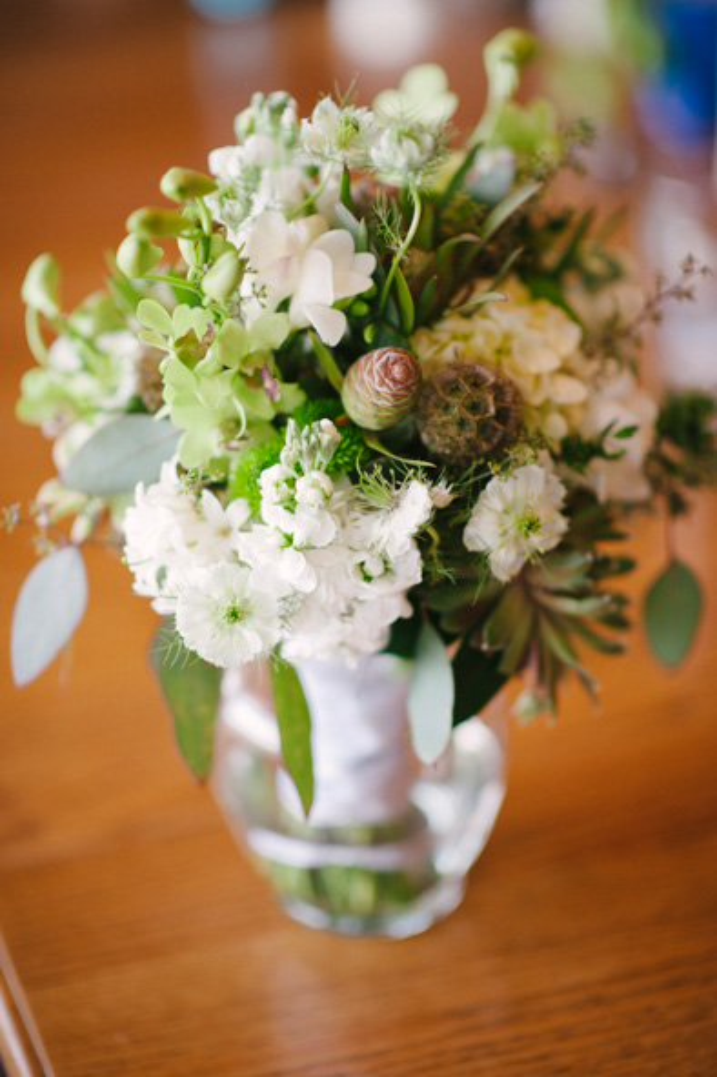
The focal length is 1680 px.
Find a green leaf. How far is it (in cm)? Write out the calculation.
Position in the image: (293, 728)
Endpoints: (279, 659), (308, 812)
Size in the image = √((308 − 279)² + (812 − 659)²) = 156 px
Actual size ≈ 6.0 cm
Distance from the camera = focal length × actual size ÷ size in the image = 1680 × 6.0 ÷ 156 = 64.6 cm
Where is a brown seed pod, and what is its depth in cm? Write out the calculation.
Position in the image: (468, 413)
Endpoints: (421, 437), (515, 388)
Size in the image = √((515 − 421)² + (437 − 388)²) = 106 px
Actual size ≈ 3.8 cm
Distance from the camera = focal length × actual size ÷ size in the image = 1680 × 3.8 ÷ 106 = 60.2 cm
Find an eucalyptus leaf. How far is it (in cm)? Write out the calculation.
Position in the image: (188, 697)
Endpoints: (168, 623), (208, 775)
Size in the image = √((208 − 168)² + (775 − 623)²) = 157 px
Actual size ≈ 6.3 cm
Distance from the camera = focal length × actual size ÷ size in the image = 1680 × 6.3 ÷ 157 = 67.4 cm
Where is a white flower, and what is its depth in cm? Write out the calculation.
Position in the image: (519, 355)
Endpoints: (446, 317), (588, 393)
Size in the image = √((588 − 446)² + (393 − 317)²) = 161 px
Actual size ≈ 6.1 cm
Distance from the camera = focal length × actual size ÷ size in the image = 1680 × 6.1 ÷ 161 = 63.7 cm
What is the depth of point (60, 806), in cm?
81.5
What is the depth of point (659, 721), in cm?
85.7
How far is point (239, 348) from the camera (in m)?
0.589
